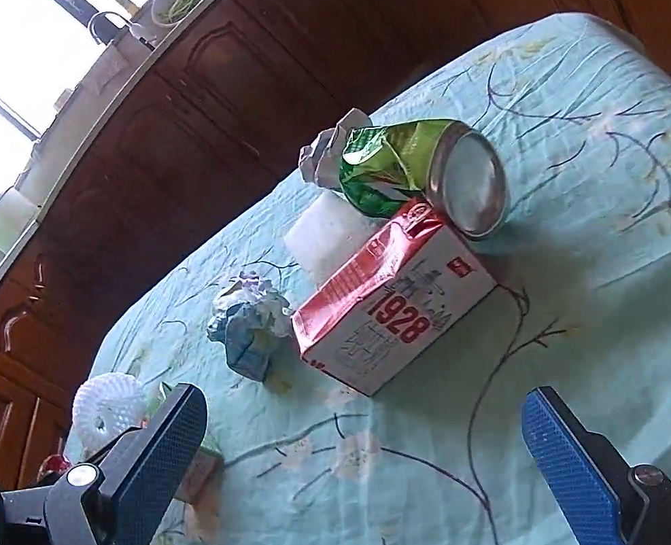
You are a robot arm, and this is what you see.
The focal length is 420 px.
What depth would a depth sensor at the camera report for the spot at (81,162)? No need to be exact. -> 1.23 metres.
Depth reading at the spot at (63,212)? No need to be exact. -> 1.28 metres.
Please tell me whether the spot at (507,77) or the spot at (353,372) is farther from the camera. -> The spot at (507,77).
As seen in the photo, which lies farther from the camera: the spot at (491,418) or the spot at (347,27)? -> The spot at (347,27).
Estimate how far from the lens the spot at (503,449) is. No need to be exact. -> 0.14 metres.
